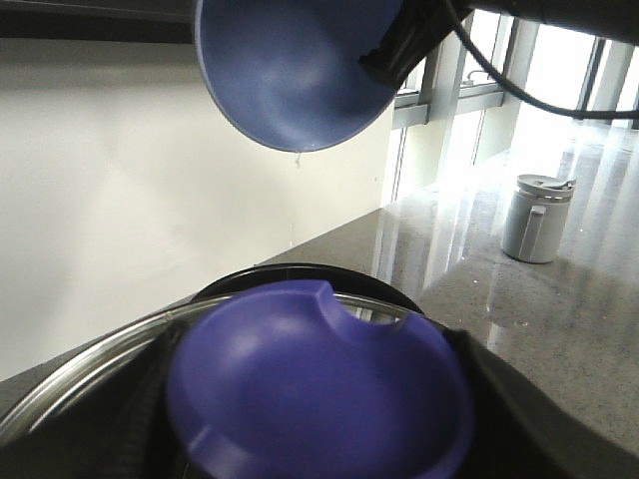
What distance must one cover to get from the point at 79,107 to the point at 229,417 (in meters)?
0.41

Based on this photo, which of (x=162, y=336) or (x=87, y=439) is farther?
(x=162, y=336)

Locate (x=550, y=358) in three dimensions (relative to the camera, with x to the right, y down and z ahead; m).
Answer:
(0.257, 0.156, 0.554)

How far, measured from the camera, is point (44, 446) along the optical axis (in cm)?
6.3

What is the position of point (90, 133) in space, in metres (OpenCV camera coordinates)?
(-0.203, -0.076, 0.438)

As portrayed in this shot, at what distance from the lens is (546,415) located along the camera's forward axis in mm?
72

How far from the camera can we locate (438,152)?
1.75 m

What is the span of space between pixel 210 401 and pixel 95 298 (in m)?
0.46

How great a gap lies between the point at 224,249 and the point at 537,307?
0.42 metres

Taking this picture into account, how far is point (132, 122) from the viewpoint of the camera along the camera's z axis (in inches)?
18.42

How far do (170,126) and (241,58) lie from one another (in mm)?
208

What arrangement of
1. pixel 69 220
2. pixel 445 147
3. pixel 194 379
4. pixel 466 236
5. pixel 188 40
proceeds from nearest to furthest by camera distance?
1. pixel 194 379
2. pixel 188 40
3. pixel 69 220
4. pixel 466 236
5. pixel 445 147

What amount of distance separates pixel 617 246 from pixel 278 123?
0.78 metres

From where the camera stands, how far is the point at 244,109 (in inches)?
12.53

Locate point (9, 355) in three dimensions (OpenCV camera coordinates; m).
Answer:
(-0.275, 0.121, 0.440)

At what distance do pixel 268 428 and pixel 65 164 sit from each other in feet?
1.35

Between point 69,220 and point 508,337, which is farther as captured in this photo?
point 508,337

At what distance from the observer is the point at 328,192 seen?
31.01 inches

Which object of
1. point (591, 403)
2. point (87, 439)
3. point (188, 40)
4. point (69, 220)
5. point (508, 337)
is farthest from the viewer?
point (508, 337)

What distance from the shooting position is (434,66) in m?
1.66

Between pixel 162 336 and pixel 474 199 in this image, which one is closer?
pixel 162 336

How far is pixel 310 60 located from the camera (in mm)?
349

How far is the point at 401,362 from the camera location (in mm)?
92
